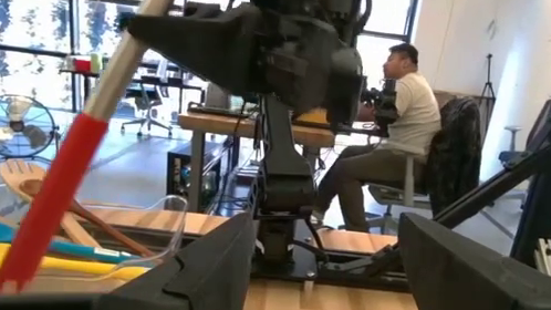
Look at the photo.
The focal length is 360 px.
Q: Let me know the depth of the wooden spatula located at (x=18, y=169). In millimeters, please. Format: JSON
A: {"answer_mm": 467}
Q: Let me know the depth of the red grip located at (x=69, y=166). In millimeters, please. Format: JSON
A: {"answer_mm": 221}
